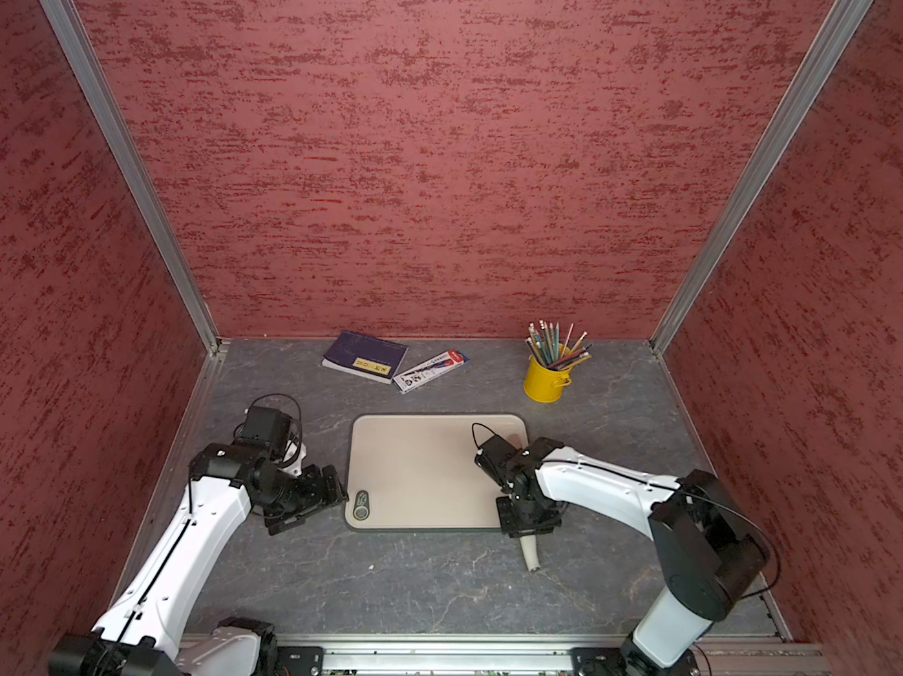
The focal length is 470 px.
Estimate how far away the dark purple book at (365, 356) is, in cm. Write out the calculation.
Opposite edges: (330, 348), (400, 365)
Real span ≈ 18.9 cm
Span in the image = sqrt((400 - 330)^2 + (365 - 348)^2) = 72 px
Distance from the camera = focal length * real span / span in the image = 470 * 18.9 / 72 = 123.4 cm
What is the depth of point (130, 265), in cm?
92.3
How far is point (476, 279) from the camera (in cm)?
112.5
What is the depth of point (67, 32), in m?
0.727
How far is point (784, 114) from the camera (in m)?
0.820
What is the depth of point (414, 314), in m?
1.206
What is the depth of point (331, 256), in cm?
107.3
